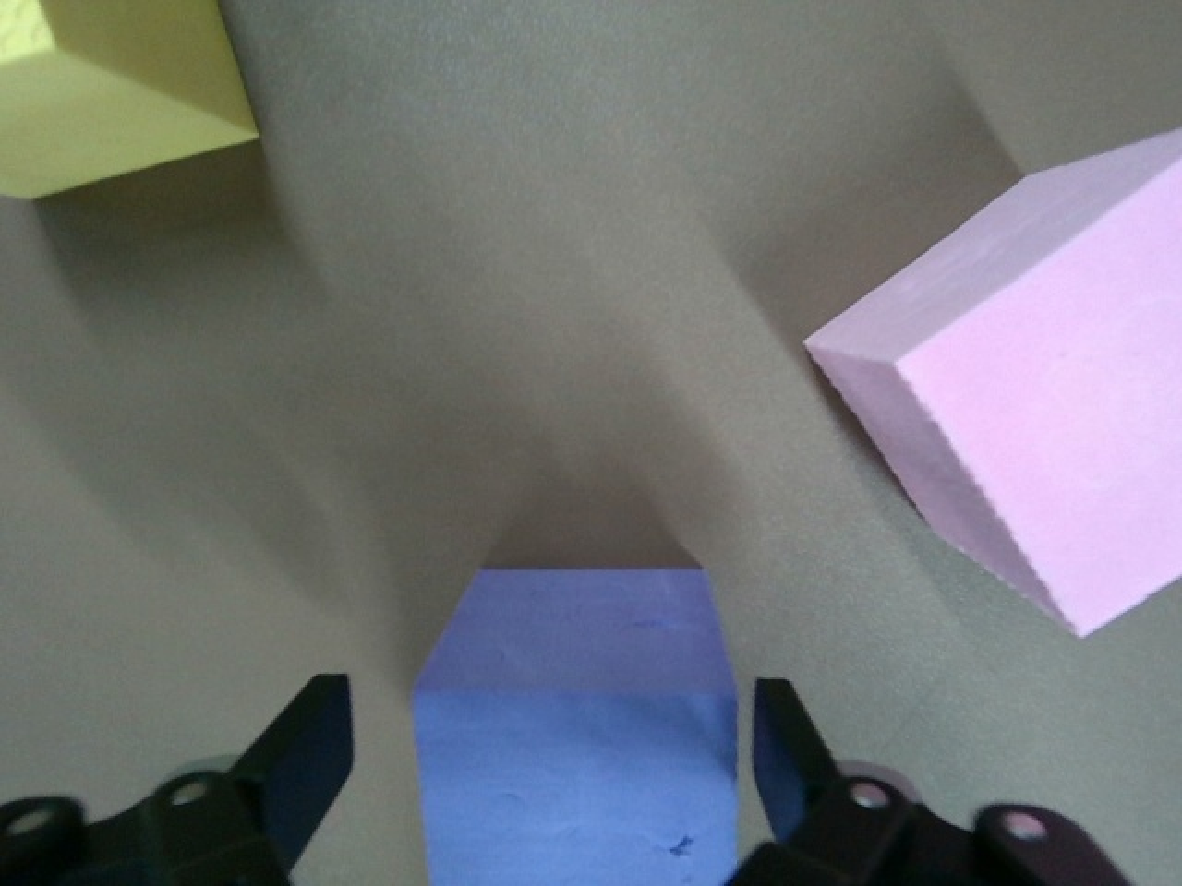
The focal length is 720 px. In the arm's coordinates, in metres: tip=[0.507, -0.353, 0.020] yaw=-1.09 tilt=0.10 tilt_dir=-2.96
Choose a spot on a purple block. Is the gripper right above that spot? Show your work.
Purple block: at (573, 646)
Spot straight below the gripper: (551, 721)
Offset right in the image ≈ 0.007 m
Offset up in the image ≈ 0.026 m
Image right, in the arm's axes = (cos(yaw), sin(yaw)) = (cos(-1.09), sin(-1.09)) = (0.462, -0.887)
Image up, in the arm's axes = (-sin(yaw), cos(yaw)) = (0.887, 0.462)
Move = offset right × image right + offset up × image up = 0.007 × (0.462, -0.887) + 0.026 × (0.887, 0.462) = (0.026, 0.006) m
Target = tip + move = (0.507, -0.353) + (0.026, 0.006) = (0.533, -0.347) m
Length of the move = √(0.026² + 0.006²) = 0.027 m
Lined up (within 0.02 m)? 0.027 ≥ 0.02, so no
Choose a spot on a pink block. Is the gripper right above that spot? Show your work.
Pink block: at (1035, 425)
Spot straight below the gripper: (551, 721)
Offset right in the image ≈ 0.084 m
Offset up in the image ≈ 0.072 m
Image right, in the arm's axes = (cos(yaw), sin(yaw)) = (cos(-1.09), sin(-1.09)) = (0.462, -0.887)
Image up, in the arm's axes = (-sin(yaw), cos(yaw)) = (0.887, 0.462)
Move = offset right × image right + offset up × image up = 0.084 × (0.462, -0.887) + 0.072 × (0.887, 0.462) = (0.103, -0.041) m
Target = tip + move = (0.507, -0.353) + (0.103, -0.041) = (0.610, -0.394) m
Length of the move = √(0.103² + (-0.041)²) = 0.111 m
Lined up (within 0.02 m)? 0.111 ≥ 0.02, so no
